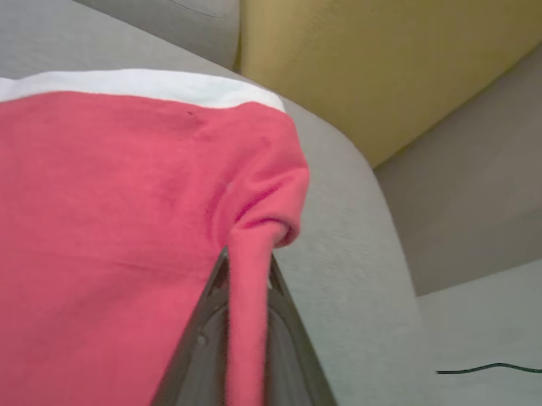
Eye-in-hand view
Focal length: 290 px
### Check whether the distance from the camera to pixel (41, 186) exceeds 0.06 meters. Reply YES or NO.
YES

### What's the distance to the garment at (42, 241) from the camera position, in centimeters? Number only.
12.2

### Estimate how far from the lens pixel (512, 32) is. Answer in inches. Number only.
15.4

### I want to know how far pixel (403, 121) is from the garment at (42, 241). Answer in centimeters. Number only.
50.7

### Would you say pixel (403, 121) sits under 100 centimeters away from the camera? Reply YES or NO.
YES

